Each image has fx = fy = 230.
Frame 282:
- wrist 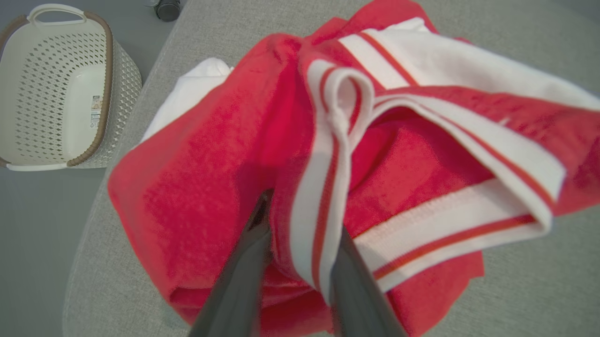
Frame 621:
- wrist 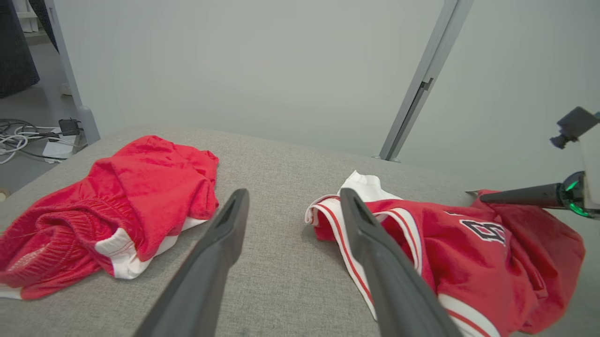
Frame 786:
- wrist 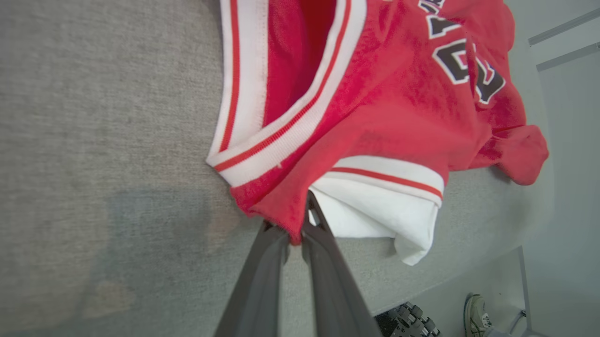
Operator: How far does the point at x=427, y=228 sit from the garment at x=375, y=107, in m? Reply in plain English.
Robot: Roughly 0.086 m.
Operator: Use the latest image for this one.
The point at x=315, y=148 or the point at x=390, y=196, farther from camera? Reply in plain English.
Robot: The point at x=390, y=196, it's more distant.
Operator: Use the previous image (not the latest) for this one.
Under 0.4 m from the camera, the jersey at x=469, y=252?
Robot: yep
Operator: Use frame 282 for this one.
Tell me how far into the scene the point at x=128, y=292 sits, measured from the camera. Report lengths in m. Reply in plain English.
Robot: Around 0.167 m.
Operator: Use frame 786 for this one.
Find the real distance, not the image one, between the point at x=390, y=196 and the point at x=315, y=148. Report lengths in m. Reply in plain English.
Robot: ~0.058 m
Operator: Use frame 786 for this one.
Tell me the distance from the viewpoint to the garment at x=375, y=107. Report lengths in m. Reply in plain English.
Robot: Around 0.127 m.
